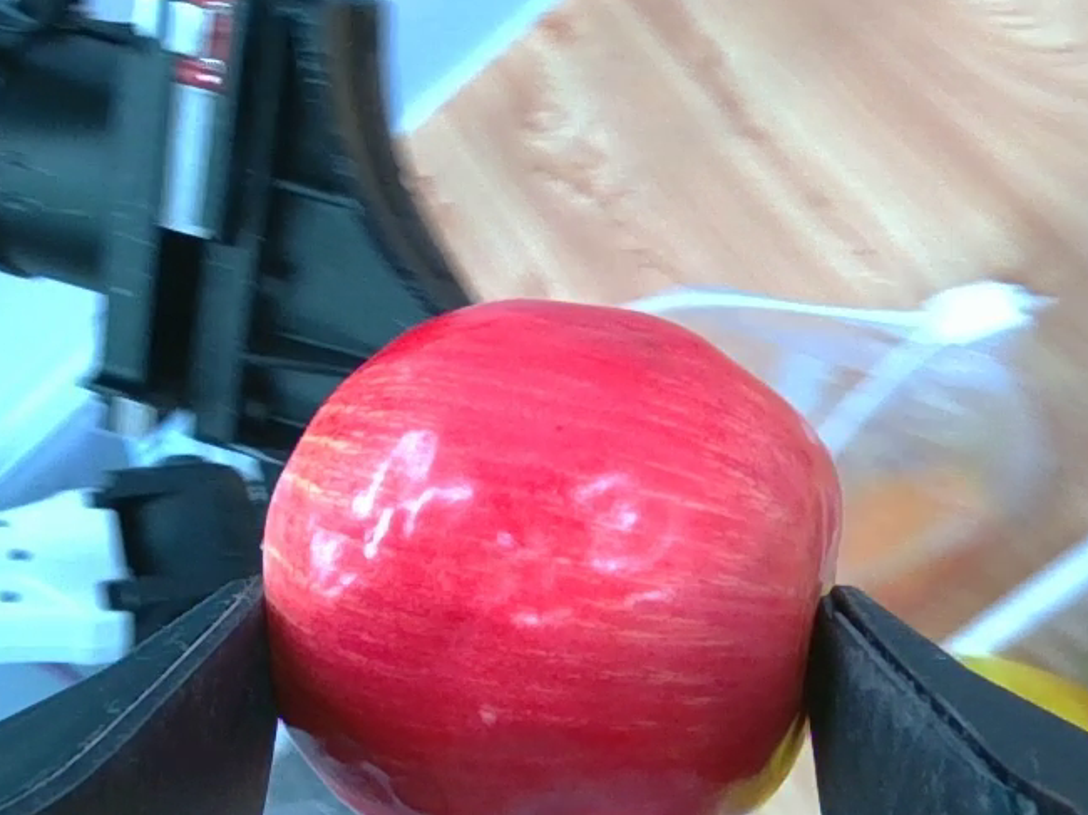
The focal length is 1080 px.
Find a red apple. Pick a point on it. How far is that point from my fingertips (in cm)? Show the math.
Where the fingertips would meet: pixel (532, 611), depth ≈ 14.9 cm
Red apple: pixel (551, 578), depth ≈ 11.4 cm
Ahead = object depth − fingertip depth = 11.4 − 14.9 = -3.5 cm
Right of the fingertips ≈ 0.2 cm
Down from the fingertips ≈ -0.7 cm
Distance = √(ahead² + right² + down²) = √((-3.5)² + 0.2² + (-0.7)²) = 3.6 cm
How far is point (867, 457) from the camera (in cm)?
46.9
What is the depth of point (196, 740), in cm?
11.3
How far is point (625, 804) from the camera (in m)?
0.120
